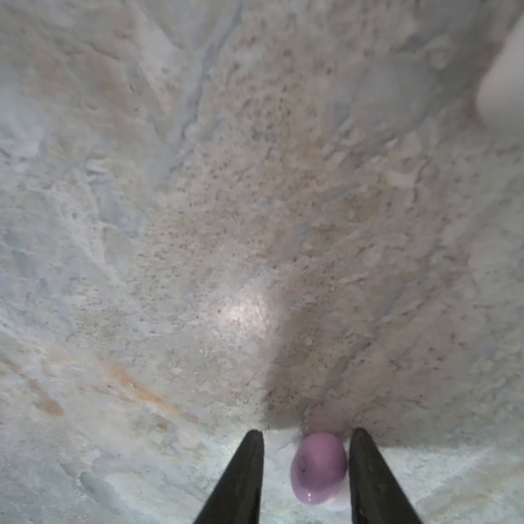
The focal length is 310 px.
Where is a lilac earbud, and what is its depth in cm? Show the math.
Position in the image: (318, 468)
Endpoints: (292, 461), (344, 476)
Size in pixels = √((344 − 292)² + (476 − 461)²) = 54 px
Actual size ≈ 1.7 cm
Depth = focal length × actual size / size in pixels = 310 × 1.7 / 54 = 9.8 cm
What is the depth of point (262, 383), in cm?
9.5
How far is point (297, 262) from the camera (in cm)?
7.8
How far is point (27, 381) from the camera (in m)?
0.112
